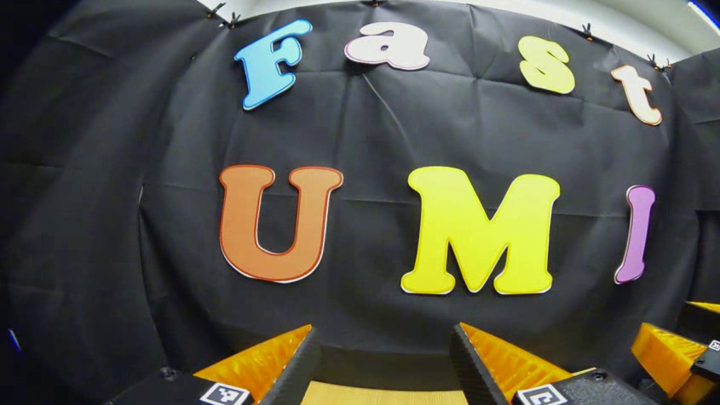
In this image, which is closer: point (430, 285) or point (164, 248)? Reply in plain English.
In the comparison between point (430, 285) and point (164, 248), the closer to the camera is point (430, 285).
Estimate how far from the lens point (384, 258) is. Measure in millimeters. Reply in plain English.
The distance from the camera to point (384, 258) comes out to 513mm.
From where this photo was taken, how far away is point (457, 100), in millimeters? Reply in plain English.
The camera sees point (457, 100) at a depth of 519mm.
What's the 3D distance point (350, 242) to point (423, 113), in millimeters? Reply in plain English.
Measured in 3D, the distance from point (350, 242) to point (423, 113) is 337mm.
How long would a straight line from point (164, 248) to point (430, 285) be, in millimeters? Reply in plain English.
Point (164, 248) and point (430, 285) sit about 669mm from each other.
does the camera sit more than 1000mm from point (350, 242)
No.
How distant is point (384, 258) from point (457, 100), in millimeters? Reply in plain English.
The segment joining point (457, 100) and point (384, 258) has a length of 403mm.
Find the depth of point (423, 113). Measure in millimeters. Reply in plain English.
The camera sees point (423, 113) at a depth of 530mm.
